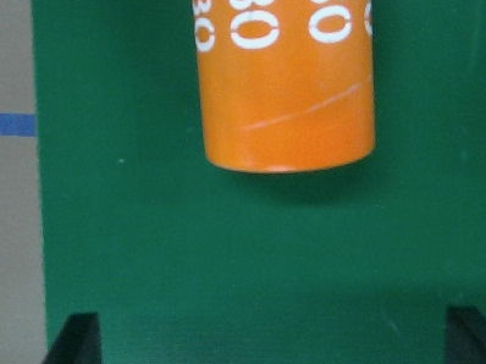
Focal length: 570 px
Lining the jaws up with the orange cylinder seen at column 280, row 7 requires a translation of 0 cm to the right and 9 cm up.
